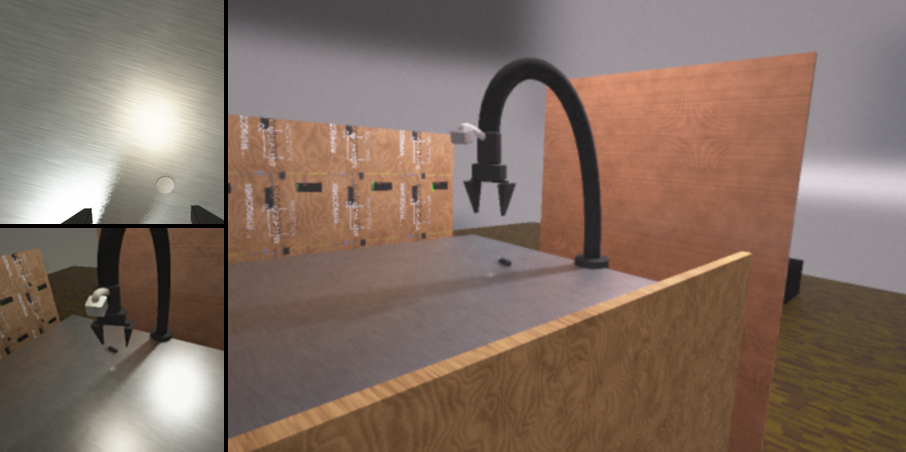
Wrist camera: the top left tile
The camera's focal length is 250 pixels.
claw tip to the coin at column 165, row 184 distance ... 16 cm
